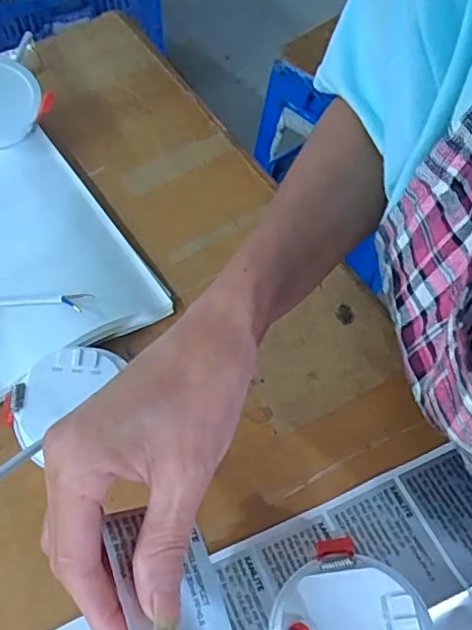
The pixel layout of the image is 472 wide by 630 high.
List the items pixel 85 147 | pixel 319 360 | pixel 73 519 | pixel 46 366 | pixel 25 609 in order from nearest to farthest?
pixel 73 519 → pixel 25 609 → pixel 46 366 → pixel 319 360 → pixel 85 147

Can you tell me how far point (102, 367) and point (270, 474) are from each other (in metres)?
0.108

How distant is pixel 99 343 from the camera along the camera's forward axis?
1.168ft

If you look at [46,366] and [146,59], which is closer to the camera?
[46,366]

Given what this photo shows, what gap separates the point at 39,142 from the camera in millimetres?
463

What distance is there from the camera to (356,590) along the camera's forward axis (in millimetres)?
259

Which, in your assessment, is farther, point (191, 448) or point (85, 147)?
point (85, 147)

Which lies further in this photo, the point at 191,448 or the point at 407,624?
the point at 407,624

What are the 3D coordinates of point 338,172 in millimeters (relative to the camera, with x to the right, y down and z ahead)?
(53, -74, 319)

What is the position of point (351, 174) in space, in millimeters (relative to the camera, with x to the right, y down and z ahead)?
(60, -73, 320)

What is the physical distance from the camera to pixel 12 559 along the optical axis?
292 millimetres

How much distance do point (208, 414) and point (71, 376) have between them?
12.2 cm

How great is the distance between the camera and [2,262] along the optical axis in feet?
1.267

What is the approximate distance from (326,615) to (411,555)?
6.4 centimetres

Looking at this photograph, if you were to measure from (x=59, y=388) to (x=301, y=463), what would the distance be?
0.451 ft

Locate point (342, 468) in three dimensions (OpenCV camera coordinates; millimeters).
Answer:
(57, 83, 323)

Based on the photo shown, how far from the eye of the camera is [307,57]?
1080mm

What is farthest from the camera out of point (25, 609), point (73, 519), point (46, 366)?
point (46, 366)

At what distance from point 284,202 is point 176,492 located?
16.2 cm

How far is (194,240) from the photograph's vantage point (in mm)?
414

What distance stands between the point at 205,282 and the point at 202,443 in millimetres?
188

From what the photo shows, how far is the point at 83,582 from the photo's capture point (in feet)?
0.678

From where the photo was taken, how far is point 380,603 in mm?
254
